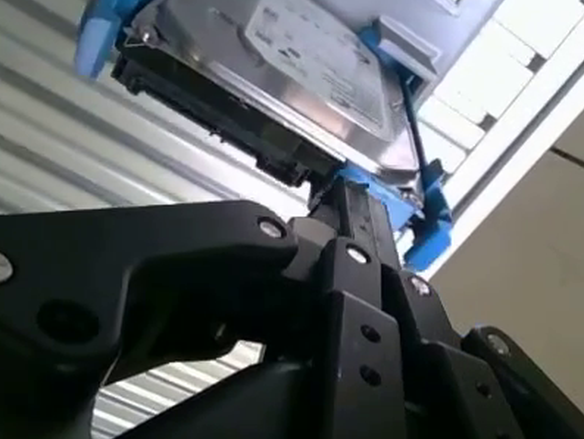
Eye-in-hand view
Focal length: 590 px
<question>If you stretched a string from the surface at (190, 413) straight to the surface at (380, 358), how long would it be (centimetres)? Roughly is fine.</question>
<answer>~3 centimetres.</answer>
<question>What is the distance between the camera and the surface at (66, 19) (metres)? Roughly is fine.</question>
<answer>~0.30 metres.</answer>
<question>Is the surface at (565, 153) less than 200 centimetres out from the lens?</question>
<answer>Yes.</answer>
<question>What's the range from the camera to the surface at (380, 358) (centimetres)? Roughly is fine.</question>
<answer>~9 centimetres.</answer>
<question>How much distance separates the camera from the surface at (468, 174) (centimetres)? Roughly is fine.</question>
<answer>~33 centimetres.</answer>
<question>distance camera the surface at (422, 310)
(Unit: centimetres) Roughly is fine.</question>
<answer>~12 centimetres.</answer>
